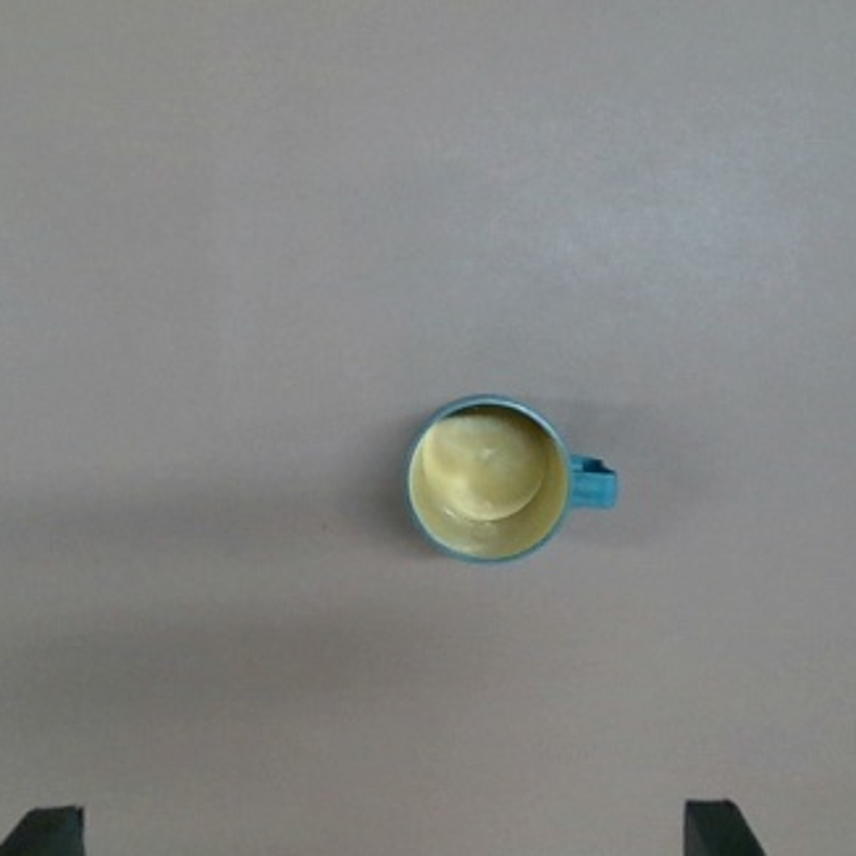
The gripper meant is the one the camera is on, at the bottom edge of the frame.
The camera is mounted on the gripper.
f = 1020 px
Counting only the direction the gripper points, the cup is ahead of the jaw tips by 42.8 centimeters.
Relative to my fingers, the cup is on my right.
